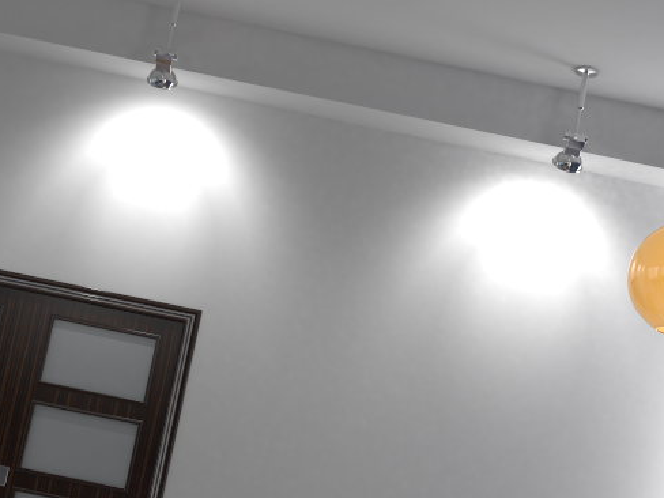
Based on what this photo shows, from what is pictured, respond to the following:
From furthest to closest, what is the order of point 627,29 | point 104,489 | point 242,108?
1. point 242,108
2. point 104,489
3. point 627,29

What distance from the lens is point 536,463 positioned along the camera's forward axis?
620 centimetres

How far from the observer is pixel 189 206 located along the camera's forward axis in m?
6.31

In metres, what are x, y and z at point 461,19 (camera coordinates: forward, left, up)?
(5.66, -0.59, 1.05)

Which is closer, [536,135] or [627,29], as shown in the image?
[627,29]

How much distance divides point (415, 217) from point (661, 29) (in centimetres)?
162

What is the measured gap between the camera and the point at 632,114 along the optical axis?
247 inches

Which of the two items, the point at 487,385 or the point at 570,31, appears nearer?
the point at 570,31

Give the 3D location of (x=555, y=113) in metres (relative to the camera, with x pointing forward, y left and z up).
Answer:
(6.24, -1.13, 0.68)

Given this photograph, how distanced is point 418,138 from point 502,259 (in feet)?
2.56

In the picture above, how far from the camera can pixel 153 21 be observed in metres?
6.17

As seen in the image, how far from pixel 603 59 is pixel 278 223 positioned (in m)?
1.80

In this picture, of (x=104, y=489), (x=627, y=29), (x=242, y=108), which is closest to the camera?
(x=627, y=29)

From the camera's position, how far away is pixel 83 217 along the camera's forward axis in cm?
625

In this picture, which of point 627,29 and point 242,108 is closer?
point 627,29

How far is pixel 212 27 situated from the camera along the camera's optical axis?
6187 millimetres

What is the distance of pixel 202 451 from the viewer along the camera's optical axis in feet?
19.9

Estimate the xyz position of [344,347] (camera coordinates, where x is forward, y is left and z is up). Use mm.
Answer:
(6233, -66, -511)

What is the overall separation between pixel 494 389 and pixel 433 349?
0.38m

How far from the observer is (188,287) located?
6.23m

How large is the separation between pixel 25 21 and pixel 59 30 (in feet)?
0.58

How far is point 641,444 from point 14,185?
3.52 m

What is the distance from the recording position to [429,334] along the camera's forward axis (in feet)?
20.6
